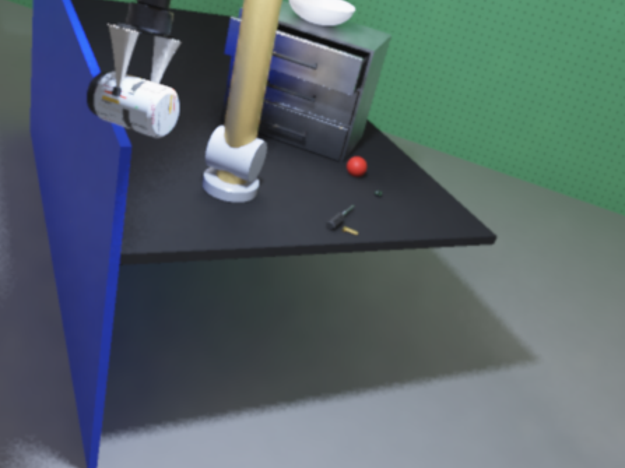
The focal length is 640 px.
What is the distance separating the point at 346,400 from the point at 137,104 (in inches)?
51.96

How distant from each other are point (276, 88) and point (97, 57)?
2.461 feet

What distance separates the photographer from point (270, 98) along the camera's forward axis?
1872 millimetres

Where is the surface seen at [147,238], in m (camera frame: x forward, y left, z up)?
(1.348, 0.345, -0.008)

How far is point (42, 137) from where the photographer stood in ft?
8.07

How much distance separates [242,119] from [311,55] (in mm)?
355

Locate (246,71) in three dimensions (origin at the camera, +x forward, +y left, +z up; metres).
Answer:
(1.404, 0.145, 0.357)

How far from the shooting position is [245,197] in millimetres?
1562

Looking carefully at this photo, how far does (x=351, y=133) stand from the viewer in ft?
6.15

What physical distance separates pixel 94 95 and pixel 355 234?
2.467ft

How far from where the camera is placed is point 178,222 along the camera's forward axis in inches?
56.11

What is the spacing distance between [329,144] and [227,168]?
44.6 centimetres

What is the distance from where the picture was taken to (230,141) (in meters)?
1.50

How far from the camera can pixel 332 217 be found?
1612 mm

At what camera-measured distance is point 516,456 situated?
77.80 inches

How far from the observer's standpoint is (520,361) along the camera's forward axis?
7.832 ft

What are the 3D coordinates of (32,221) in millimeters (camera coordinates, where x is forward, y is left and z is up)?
(2418, 1047, 48)

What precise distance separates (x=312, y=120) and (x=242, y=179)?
398mm
